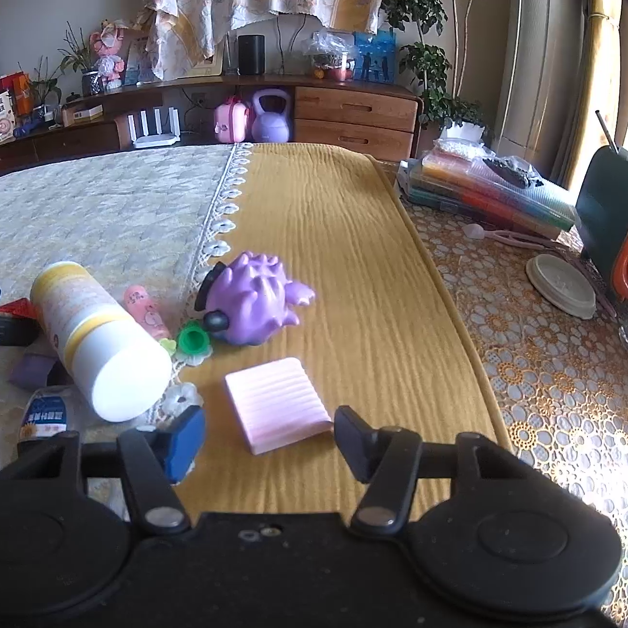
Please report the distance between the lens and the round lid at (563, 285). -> 25.3 cm
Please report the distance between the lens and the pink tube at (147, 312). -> 20.7 cm
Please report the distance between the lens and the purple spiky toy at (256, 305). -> 17.7 cm
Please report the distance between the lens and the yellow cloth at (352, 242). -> 29.0 cm
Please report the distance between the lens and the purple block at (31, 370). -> 17.0 cm
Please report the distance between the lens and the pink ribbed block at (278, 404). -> 16.9 cm
